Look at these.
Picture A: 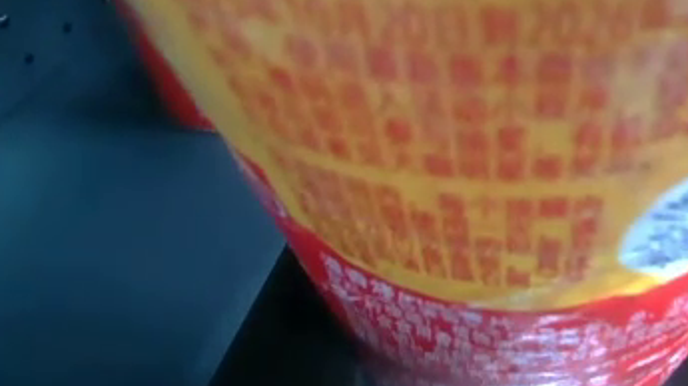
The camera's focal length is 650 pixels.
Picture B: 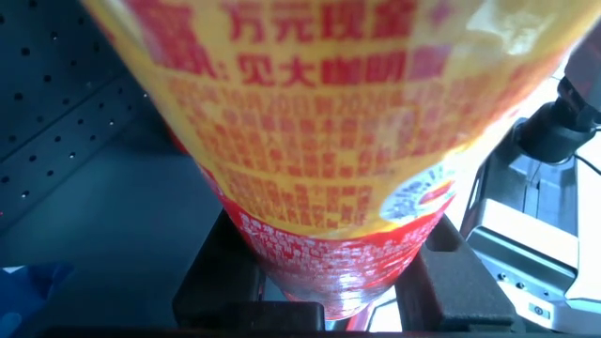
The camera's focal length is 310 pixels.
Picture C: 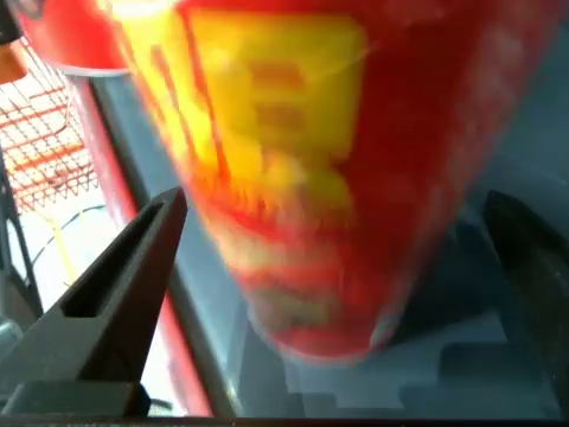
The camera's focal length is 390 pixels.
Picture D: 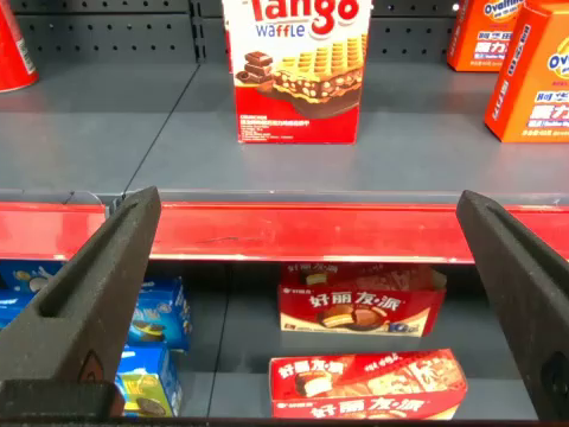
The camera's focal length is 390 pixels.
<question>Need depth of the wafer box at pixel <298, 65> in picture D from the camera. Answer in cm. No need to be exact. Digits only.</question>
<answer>28</answer>
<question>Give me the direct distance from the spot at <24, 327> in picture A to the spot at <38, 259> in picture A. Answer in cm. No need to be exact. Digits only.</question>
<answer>3</answer>
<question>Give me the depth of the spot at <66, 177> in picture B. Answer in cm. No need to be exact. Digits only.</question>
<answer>29</answer>
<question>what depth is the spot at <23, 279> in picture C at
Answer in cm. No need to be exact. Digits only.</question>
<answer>35</answer>
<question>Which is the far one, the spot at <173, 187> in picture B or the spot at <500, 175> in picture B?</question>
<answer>spot at <500, 175> in picture B</answer>
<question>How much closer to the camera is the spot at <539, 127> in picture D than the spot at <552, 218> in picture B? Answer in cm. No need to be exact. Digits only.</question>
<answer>7</answer>
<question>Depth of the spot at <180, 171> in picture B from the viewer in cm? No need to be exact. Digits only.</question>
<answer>31</answer>
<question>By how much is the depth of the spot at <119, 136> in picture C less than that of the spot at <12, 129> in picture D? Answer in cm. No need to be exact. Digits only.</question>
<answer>11</answer>
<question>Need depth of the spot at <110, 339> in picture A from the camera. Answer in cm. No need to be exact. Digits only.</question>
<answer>28</answer>
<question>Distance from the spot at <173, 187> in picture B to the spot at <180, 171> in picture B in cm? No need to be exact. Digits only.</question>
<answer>2</answer>
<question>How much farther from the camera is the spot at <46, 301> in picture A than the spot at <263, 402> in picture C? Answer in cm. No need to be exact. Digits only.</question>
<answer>14</answer>
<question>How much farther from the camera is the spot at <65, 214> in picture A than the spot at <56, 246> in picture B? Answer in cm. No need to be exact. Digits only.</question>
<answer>6</answer>
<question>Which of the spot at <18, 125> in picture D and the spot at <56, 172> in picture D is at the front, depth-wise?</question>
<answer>spot at <56, 172> in picture D</answer>
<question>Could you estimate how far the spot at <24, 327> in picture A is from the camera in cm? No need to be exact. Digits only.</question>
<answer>29</answer>
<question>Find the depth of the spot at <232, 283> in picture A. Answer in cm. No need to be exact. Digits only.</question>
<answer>29</answer>
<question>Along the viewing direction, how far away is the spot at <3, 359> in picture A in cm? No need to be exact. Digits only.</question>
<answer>28</answer>
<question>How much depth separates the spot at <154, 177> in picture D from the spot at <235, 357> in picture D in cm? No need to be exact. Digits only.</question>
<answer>31</answer>
